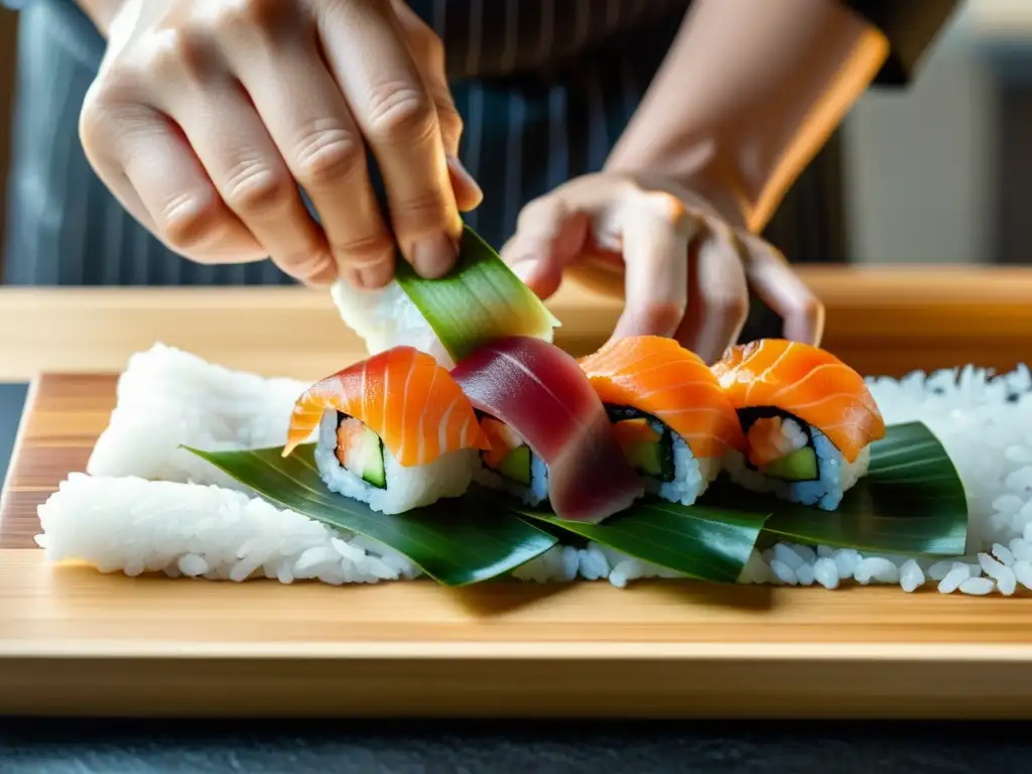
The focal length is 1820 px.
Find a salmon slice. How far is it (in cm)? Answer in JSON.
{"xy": [394, 406], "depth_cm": 42.8}
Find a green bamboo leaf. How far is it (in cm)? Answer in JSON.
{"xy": [410, 533], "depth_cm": 42.5}
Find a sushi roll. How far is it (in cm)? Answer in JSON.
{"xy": [390, 431], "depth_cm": 42.9}
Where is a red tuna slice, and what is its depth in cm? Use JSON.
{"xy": [554, 423], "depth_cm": 43.0}
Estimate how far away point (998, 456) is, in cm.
47.1
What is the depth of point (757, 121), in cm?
60.5
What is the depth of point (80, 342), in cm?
57.0
